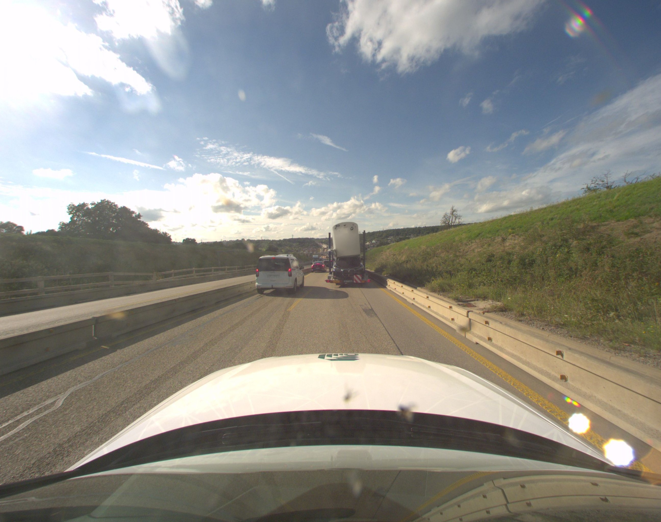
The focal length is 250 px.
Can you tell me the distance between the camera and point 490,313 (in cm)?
635

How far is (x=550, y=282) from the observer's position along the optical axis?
24.1 feet

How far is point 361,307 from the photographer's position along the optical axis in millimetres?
7993

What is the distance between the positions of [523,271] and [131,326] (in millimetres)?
11958

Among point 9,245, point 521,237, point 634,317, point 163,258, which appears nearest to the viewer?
point 634,317

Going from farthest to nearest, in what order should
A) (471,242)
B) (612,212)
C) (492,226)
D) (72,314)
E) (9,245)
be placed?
(9,245) → (492,226) → (471,242) → (612,212) → (72,314)

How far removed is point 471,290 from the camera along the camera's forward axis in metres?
9.47

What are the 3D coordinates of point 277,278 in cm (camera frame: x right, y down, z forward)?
(-252, 83, 1073)

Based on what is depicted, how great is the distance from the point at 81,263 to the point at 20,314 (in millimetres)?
50623

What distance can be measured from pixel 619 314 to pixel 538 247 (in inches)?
341

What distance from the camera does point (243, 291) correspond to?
11717 millimetres

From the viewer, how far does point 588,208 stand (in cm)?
1635

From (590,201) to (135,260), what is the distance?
250 ft

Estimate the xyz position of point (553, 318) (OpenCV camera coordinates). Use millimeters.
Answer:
(4806, 1287, 5457)

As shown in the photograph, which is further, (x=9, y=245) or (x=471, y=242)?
(x=9, y=245)

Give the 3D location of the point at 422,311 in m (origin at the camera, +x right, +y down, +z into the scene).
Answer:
(2.53, 1.48, 7.19)

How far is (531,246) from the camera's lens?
14656 mm

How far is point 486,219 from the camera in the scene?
3257cm

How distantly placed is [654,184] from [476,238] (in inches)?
494

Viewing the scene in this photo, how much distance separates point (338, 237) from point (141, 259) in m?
65.0

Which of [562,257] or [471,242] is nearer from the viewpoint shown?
[562,257]

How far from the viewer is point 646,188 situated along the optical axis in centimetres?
1416

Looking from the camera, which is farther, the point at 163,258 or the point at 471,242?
the point at 163,258
